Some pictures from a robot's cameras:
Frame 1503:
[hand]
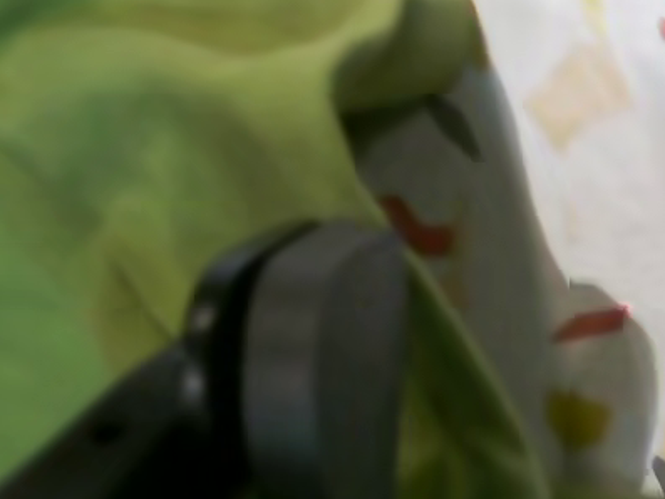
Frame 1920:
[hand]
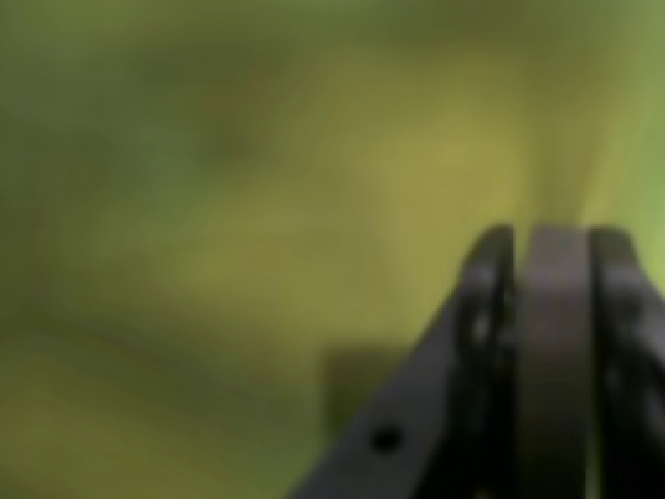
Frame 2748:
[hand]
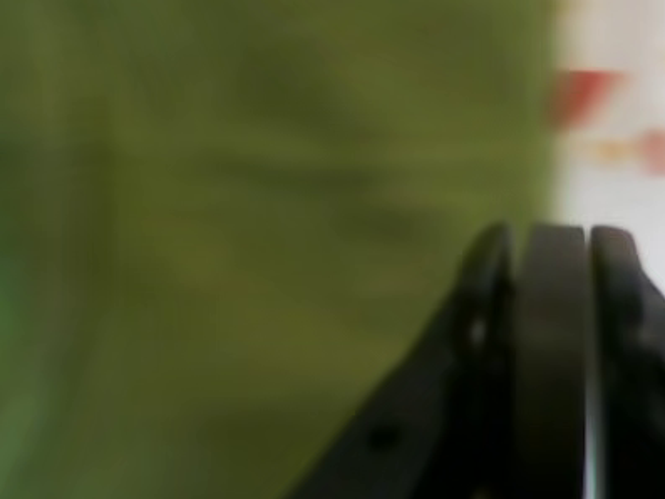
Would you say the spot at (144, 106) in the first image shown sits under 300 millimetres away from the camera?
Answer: Yes
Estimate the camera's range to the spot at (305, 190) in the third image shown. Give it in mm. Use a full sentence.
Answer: The range from the camera to the spot at (305, 190) in the third image shown is 189 millimetres.
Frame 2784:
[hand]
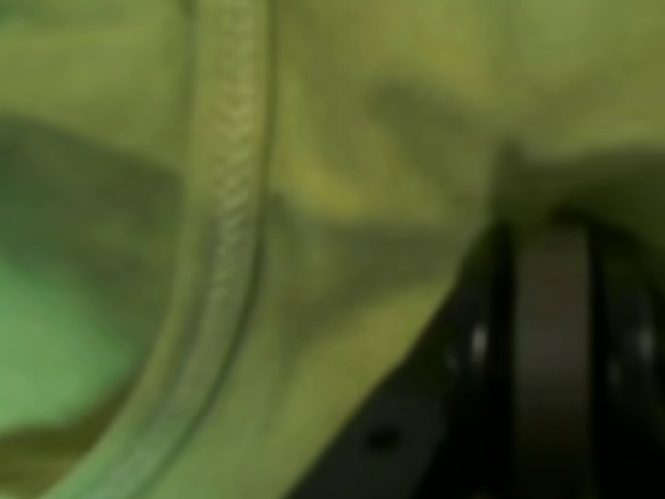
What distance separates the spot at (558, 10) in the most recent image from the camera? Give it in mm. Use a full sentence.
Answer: The spot at (558, 10) in the most recent image is at a depth of 116 millimetres.
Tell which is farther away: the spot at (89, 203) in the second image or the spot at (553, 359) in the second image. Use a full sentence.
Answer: Comparing how far the spot at (89, 203) in the second image and the spot at (553, 359) in the second image are from the camera, the farther is the spot at (89, 203) in the second image.
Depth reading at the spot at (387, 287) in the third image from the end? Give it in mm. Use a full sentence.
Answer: The distance from the camera to the spot at (387, 287) in the third image from the end is 159 millimetres.
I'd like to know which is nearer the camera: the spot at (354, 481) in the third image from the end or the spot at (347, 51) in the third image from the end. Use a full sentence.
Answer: Looking at the spot at (354, 481) in the third image from the end and the spot at (347, 51) in the third image from the end, the camera sits closer to the spot at (354, 481) in the third image from the end.
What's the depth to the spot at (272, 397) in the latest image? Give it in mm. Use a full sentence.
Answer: From where the picture was taken, the spot at (272, 397) in the latest image is about 147 millimetres away.
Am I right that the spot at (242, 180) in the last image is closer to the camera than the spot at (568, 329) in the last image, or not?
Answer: No
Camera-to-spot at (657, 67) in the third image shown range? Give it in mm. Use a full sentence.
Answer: Relative to the camera, the spot at (657, 67) in the third image shown sits at a depth of 170 millimetres.
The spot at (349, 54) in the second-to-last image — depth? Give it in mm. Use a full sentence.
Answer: The spot at (349, 54) in the second-to-last image sits 183 millimetres from the camera.
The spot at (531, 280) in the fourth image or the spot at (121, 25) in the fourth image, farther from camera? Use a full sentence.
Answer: Checking the spot at (531, 280) in the fourth image against the spot at (121, 25) in the fourth image, the farther from the camera turns out to be the spot at (121, 25) in the fourth image.
